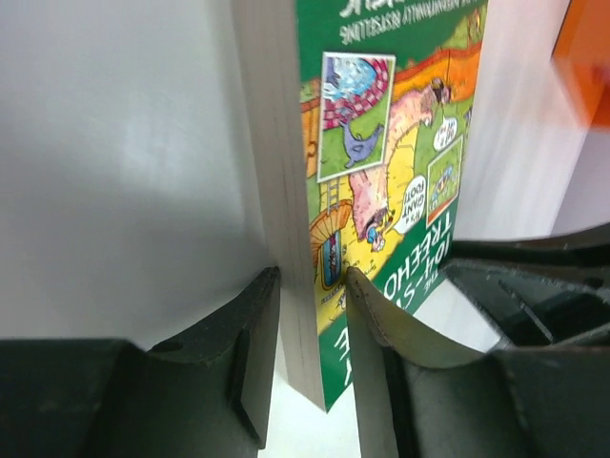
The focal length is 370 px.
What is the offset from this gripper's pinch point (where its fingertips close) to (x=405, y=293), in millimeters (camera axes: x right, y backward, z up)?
(52, -56, -16)

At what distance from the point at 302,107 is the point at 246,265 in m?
0.063

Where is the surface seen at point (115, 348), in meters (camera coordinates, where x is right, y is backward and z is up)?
(-0.018, -0.034, -0.011)

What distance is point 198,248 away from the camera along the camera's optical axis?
12.0 cm

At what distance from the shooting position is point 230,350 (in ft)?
0.237

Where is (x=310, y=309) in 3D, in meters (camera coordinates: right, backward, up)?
(0.000, -0.143, -0.031)

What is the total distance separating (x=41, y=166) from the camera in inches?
3.23

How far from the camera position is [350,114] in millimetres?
122

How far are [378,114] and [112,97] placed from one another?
0.086 metres

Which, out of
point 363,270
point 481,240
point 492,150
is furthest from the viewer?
point 492,150

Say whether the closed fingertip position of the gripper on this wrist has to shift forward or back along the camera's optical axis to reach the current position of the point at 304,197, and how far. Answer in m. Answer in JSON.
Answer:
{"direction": "back", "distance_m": 0.030}

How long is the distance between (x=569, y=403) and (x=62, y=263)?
0.103m

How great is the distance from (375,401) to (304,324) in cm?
8.3

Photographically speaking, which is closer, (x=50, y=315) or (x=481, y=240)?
(x=50, y=315)

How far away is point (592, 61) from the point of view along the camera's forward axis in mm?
345

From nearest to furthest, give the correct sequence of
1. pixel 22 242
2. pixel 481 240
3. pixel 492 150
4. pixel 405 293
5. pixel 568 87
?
pixel 22 242 → pixel 405 293 → pixel 481 240 → pixel 492 150 → pixel 568 87

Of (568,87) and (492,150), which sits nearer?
(492,150)

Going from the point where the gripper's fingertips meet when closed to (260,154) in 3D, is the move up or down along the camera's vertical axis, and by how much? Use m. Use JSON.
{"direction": "up", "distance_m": 0.044}

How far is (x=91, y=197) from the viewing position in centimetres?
9.2

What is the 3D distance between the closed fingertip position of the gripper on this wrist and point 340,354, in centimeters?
4.4

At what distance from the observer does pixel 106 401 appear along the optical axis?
3.1 cm

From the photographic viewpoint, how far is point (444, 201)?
0.698ft

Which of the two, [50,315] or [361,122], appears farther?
[361,122]

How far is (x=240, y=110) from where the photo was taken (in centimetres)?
11.6

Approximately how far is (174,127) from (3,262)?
5.1 centimetres

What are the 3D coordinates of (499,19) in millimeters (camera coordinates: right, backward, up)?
(124, -239, 136)
